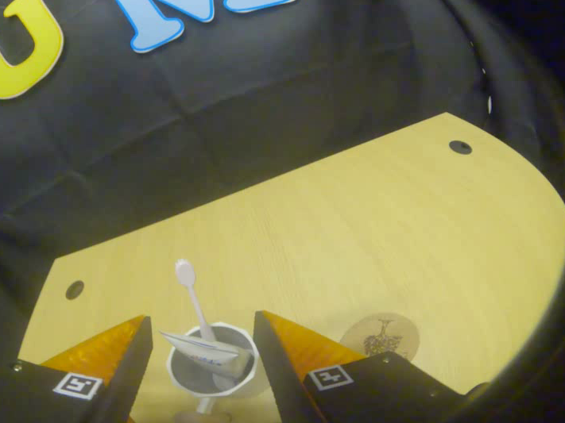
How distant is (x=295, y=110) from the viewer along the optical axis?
0.531 metres

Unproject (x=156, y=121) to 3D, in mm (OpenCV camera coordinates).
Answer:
(-240, -210, 433)

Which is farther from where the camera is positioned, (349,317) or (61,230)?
(61,230)

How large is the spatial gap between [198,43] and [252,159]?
1.032 ft

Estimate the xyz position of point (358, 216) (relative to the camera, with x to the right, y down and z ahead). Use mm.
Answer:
(134, 9, 430)

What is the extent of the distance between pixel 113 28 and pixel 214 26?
19.3cm

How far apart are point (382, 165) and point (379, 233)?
210 millimetres

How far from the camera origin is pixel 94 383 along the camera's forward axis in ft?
0.160

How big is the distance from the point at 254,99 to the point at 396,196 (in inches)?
13.70

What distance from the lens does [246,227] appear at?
47.7cm

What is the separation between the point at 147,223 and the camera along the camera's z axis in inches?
23.04

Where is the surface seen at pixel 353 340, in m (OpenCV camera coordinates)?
(0.080, 0.137, 0.215)

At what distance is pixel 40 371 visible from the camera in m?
0.040

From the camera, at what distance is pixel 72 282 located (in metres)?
0.439

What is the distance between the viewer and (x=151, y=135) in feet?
1.473

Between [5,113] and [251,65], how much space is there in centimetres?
55.5

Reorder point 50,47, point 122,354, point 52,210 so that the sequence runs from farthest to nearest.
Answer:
point 52,210 → point 50,47 → point 122,354

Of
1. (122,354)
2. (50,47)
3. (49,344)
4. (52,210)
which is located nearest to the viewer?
(122,354)

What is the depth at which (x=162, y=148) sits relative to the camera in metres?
0.478

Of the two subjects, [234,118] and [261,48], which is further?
[234,118]

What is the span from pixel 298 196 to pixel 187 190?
26.2 cm

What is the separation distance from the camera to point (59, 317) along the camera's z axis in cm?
35.9
